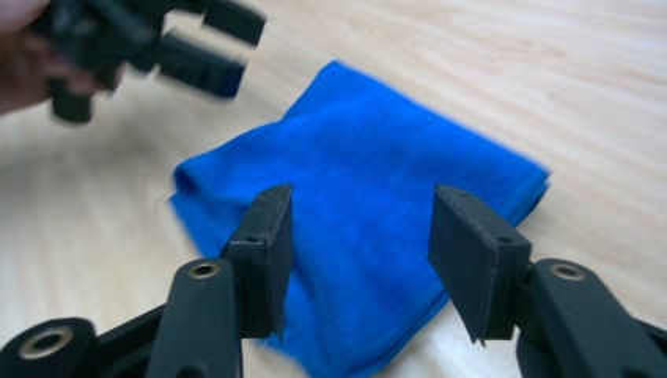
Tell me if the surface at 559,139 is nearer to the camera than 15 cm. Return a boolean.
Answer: False
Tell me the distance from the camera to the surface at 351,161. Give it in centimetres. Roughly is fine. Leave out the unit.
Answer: 18
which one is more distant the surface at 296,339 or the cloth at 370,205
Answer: cloth at 370,205
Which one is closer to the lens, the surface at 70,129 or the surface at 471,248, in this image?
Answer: surface at 471,248
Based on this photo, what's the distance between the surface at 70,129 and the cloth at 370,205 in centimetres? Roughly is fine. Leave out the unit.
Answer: 28
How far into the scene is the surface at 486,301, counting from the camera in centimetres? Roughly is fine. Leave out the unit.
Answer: 7
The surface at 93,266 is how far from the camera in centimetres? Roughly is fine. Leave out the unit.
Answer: 19
